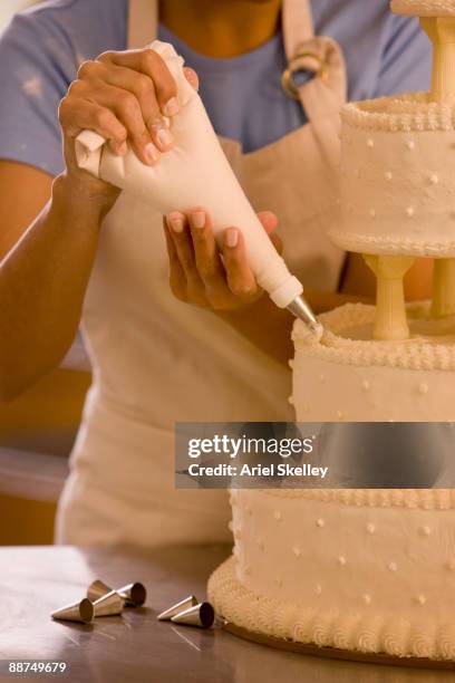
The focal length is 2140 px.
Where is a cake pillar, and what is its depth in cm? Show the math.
Pixel: (389, 295)
Opposite edges: (388, 256), (391, 338)
Apparent size = √((391 - 388)² + (338 - 256)²) = 82 px
Real size ≈ 7.5 cm
Distance = focal length · real size / apparent size = 2140 · 7.5 / 82 = 195.7 cm
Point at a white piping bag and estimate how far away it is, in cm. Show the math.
Pixel: (196, 185)
Opposite edges: (92, 132), (319, 335)
Apparent size = √((319 - 92)² + (335 - 132)²) = 305 px
Real size ≈ 26.8 cm
Distance = focal length · real size / apparent size = 2140 · 26.8 / 305 = 188.0 cm
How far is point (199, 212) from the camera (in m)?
1.870
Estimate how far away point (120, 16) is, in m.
2.314
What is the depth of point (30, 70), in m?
2.265
